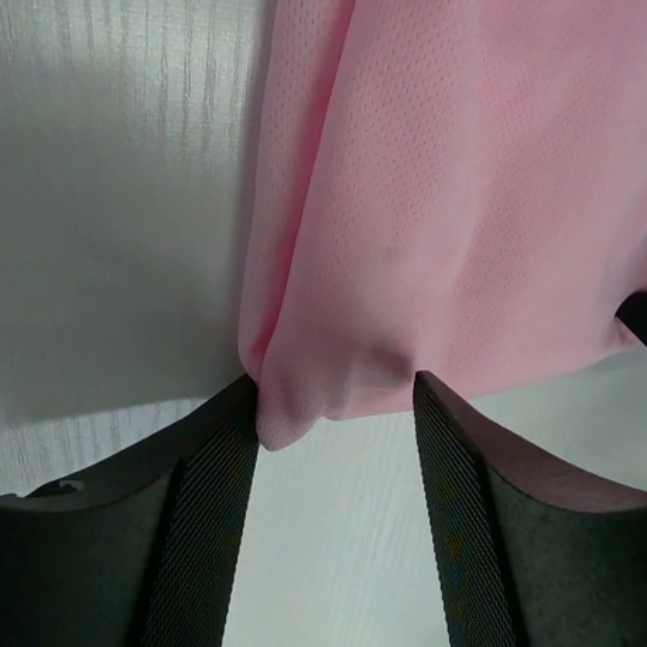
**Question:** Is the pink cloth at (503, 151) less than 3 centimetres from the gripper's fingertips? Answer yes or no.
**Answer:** No

